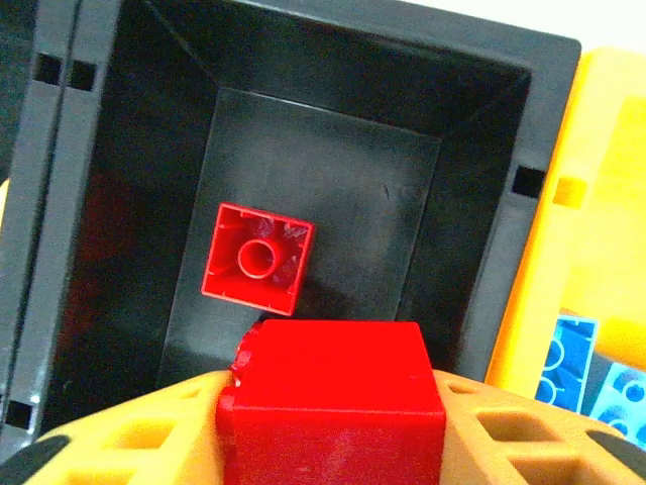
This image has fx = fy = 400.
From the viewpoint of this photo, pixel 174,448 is 2.4 inches away.
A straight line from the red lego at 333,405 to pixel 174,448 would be 1.0 inches long.
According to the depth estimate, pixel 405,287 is 6.7 inches from the camera.
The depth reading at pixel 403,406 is 2.7 inches.
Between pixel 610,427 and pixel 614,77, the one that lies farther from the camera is pixel 614,77.
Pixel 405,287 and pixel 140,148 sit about 4.5 inches from each other.
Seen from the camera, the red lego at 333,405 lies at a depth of 2.7 inches.
